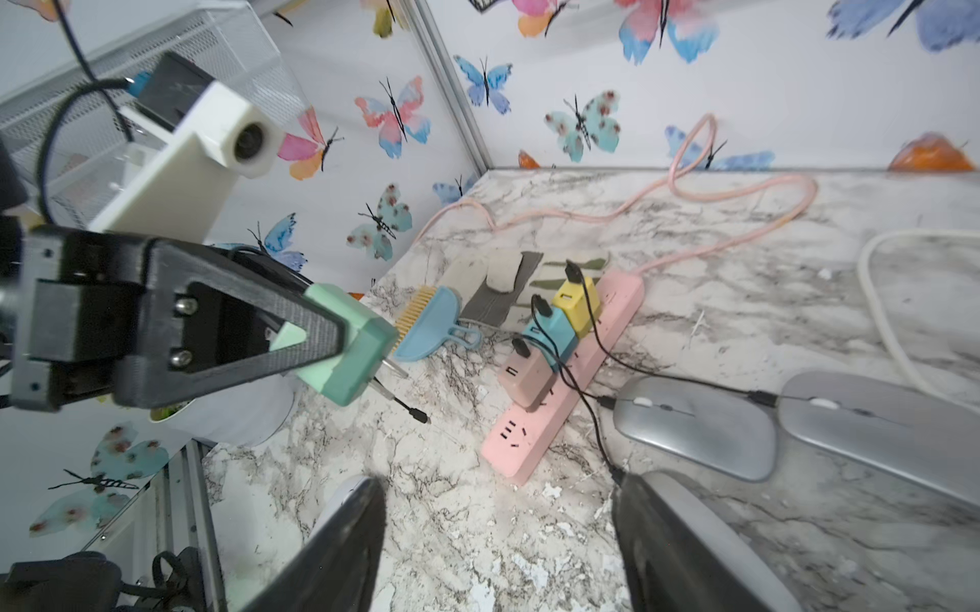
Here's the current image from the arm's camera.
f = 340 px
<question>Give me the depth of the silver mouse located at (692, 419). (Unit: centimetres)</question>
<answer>25.9</answer>
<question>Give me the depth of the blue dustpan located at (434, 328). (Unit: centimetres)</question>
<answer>47.4</answer>
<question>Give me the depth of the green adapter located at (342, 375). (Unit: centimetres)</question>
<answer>15.9</answer>
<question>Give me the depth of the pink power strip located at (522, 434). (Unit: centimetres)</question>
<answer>30.2</answer>
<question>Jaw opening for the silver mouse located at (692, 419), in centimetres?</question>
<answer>5.5</answer>
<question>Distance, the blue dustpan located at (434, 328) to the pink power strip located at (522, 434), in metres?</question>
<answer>0.217</answer>
